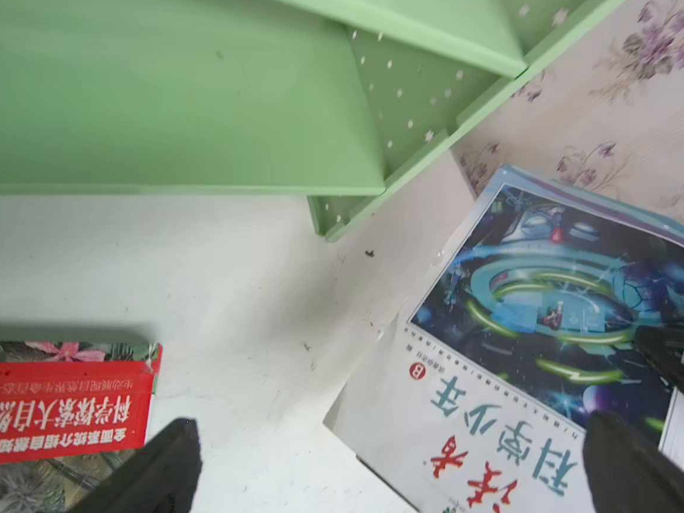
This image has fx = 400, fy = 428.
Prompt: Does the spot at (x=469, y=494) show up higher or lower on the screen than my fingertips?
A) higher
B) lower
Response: B) lower

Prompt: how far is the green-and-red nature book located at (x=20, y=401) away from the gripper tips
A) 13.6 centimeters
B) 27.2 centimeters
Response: B) 27.2 centimeters

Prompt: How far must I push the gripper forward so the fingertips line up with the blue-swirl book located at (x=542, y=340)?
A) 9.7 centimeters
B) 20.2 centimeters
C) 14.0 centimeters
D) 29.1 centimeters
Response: C) 14.0 centimeters

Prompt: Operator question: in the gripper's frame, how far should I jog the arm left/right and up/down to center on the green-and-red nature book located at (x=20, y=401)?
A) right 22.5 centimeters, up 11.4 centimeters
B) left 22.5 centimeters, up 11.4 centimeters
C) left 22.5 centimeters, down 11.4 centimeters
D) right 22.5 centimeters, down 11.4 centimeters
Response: C) left 22.5 centimeters, down 11.4 centimeters

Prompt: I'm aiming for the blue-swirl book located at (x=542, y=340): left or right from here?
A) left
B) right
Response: B) right

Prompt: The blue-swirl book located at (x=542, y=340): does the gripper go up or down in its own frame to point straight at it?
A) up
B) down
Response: B) down

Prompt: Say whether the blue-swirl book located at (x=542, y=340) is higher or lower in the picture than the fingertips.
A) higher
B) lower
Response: A) higher

